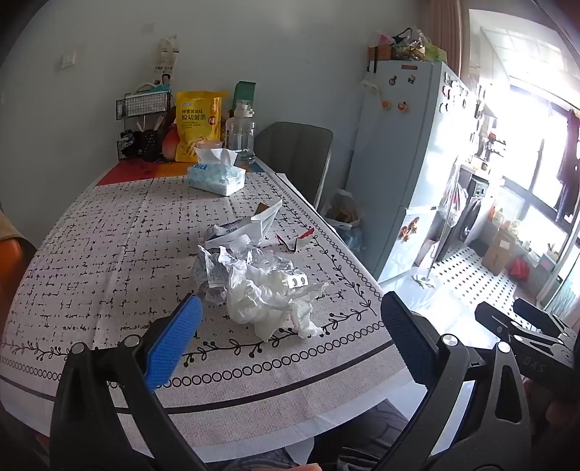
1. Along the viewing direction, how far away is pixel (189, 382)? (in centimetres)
16.9 centimetres
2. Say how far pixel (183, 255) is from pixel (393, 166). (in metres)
1.173 metres
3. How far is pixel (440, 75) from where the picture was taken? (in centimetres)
70.3 centimetres
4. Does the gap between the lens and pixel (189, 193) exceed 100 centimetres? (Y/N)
N
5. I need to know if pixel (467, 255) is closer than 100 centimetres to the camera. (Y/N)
N
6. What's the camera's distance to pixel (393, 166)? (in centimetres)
112.7 centimetres
